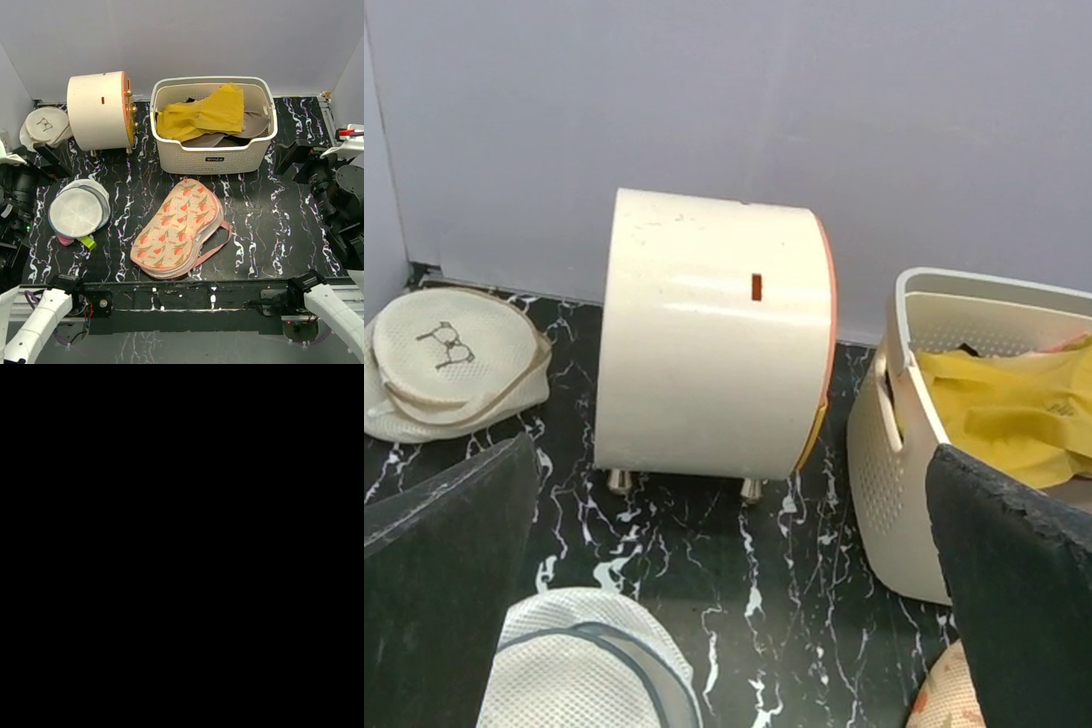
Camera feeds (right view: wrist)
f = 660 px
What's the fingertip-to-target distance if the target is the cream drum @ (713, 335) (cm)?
about 31.8 centimeters
